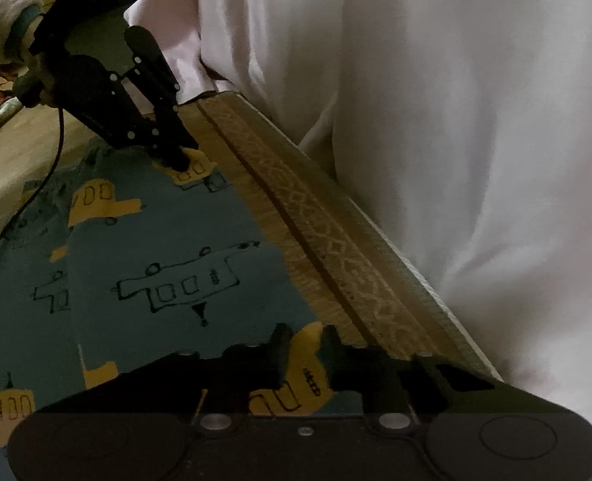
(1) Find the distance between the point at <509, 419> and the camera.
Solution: About 44 millimetres.
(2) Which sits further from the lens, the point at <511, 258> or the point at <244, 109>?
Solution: The point at <244, 109> is the farther one.
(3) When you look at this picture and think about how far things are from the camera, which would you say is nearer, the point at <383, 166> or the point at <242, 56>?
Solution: The point at <383, 166> is closer.
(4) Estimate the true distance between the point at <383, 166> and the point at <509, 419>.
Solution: It's about 207 millimetres.
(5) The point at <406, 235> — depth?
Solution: About 231 millimetres.
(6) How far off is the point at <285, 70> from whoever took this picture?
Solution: Its depth is about 317 millimetres.
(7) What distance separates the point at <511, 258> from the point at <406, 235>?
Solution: It's about 90 millimetres.
